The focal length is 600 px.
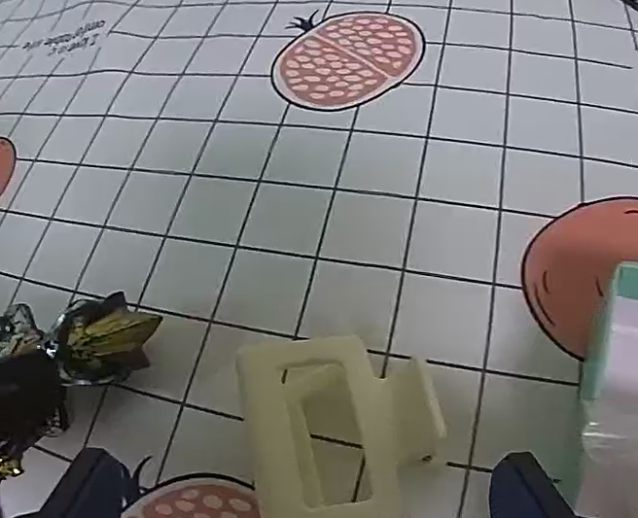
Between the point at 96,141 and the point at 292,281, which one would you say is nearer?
the point at 292,281

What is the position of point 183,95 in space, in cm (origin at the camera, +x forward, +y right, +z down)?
(25.5, -6.0, -7.3)

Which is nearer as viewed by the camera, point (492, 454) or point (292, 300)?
point (492, 454)

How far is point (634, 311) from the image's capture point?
0.152 metres

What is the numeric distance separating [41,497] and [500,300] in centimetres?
15.7

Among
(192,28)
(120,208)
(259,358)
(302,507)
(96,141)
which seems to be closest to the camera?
(302,507)

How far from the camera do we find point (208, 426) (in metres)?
0.170

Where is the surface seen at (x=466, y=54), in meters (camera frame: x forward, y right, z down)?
(0.239, 0.063, -0.087)

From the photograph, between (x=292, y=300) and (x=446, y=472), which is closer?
(x=446, y=472)

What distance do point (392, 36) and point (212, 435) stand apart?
18.5 centimetres

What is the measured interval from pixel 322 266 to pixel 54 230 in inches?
4.44

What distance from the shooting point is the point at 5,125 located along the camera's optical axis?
27.3 cm

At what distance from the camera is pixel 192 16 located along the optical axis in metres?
0.291

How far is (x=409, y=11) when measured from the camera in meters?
0.261

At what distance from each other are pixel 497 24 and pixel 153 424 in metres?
0.217

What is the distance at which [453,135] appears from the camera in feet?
0.706

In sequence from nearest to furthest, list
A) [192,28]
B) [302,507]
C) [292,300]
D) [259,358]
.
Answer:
[302,507], [259,358], [292,300], [192,28]

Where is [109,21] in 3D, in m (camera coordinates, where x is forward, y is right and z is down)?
(0.299, -0.115, -0.133)

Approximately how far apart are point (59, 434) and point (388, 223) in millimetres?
129

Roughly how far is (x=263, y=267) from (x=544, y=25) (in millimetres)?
168

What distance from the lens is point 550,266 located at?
18.0 cm

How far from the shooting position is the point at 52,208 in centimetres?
23.2

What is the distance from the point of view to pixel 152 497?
6.34 inches
